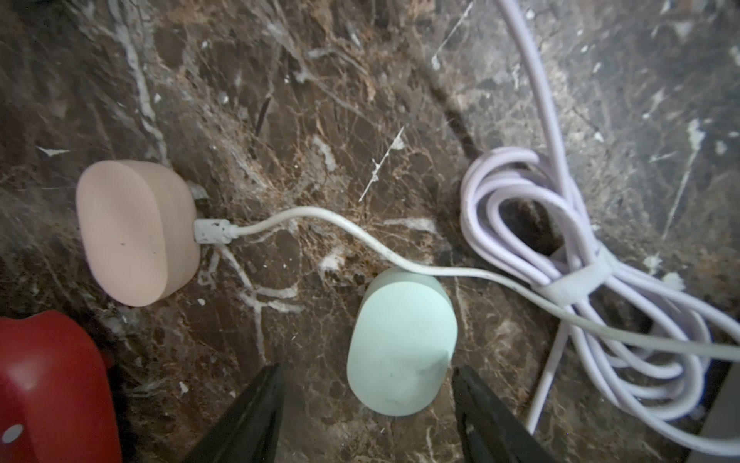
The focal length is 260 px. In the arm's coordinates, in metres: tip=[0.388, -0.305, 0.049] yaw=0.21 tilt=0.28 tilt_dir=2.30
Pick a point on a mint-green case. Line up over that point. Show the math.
Mint-green case: pixel (400, 340)
Going straight down, the gripper lands at: (370, 359)
Gap right in the picture ≈ 0.011 m
Gap up in the picture ≈ 0.009 m
Picture right, in the arm's axes = (cos(yaw), sin(yaw)) = (cos(0.21), sin(0.21)) = (0.978, 0.208)
Picture up, in the arm's axes = (-sin(yaw), cos(yaw)) = (-0.208, 0.978)
Move = gap right * picture right + gap up * picture up = 0.011 * (0.978, 0.208) + 0.009 * (-0.208, 0.978) = (0.009, 0.011) m
New position = tip + move = (0.388, -0.305) + (0.009, 0.011) = (0.397, -0.294) m
Length of the move = sqrt(0.009^2 + 0.011^2) = 0.014 m
Lined up already (within 0.02 m)? 0.014 < 0.02, so yes
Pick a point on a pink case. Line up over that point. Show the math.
Pink case: pixel (135, 233)
Going straight down, the gripper lands at: (370, 359)
Gap right in the picture ≈ -0.097 m
Gap up in the picture ≈ 0.046 m
Picture right, in the arm's axes = (cos(yaw), sin(yaw)) = (cos(0.21), sin(0.21)) = (0.978, 0.208)
Picture up, in the arm's axes = (-sin(yaw), cos(yaw)) = (-0.208, 0.978)
Move = gap right * picture right + gap up * picture up = -0.097 * (0.978, 0.208) + 0.046 * (-0.208, 0.978) = (-0.104, 0.025) m
New position = tip + move = (0.388, -0.305) + (-0.104, 0.025) = (0.284, -0.280) m
Length of the move = sqrt((-0.104)^2 + 0.025^2) = 0.107 m
Lined up already (within 0.02 m)? 0.107 >= 0.02, so no
